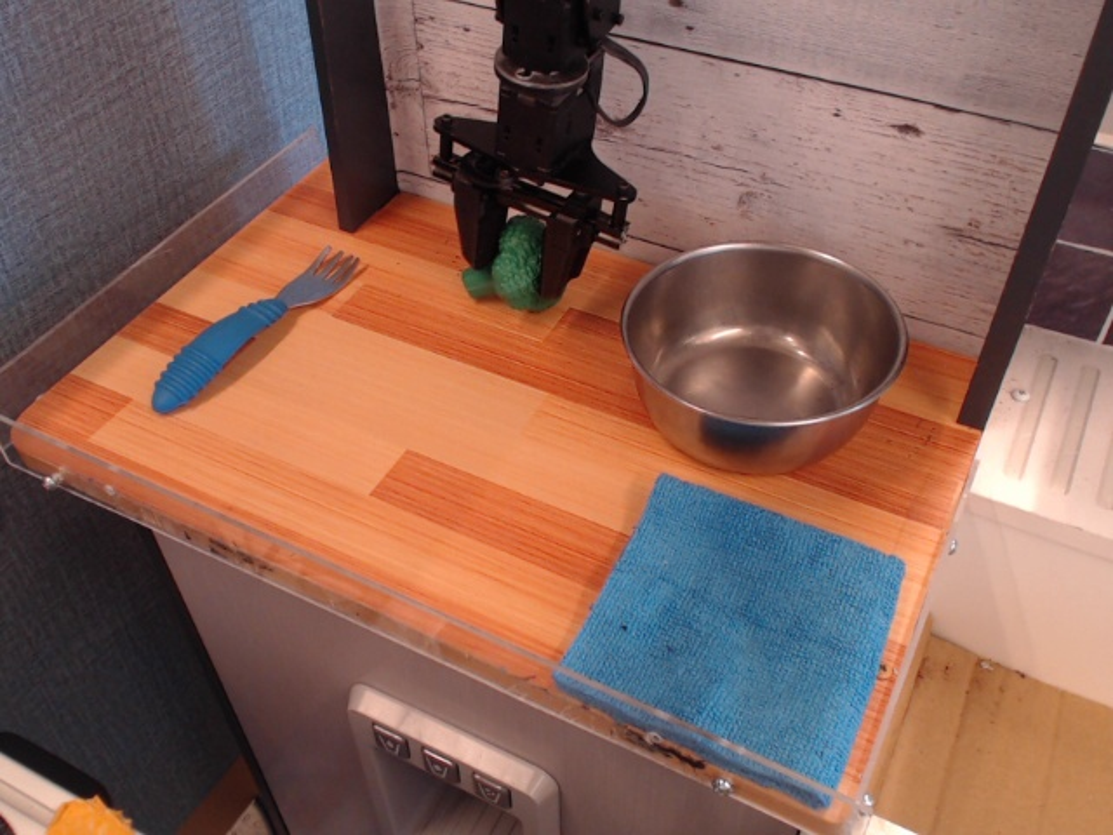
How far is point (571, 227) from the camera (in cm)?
47.3
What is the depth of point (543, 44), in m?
0.426
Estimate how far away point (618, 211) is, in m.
0.470
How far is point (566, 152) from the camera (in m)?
0.473
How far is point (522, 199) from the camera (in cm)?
49.0
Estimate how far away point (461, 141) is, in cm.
48.3
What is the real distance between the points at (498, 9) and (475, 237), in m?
0.112
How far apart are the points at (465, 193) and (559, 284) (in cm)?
6.1
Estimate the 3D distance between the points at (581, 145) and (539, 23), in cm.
7.5
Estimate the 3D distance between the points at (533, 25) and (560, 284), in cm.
12.2
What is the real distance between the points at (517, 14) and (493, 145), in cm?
7.1
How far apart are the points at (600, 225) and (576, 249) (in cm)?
1.6
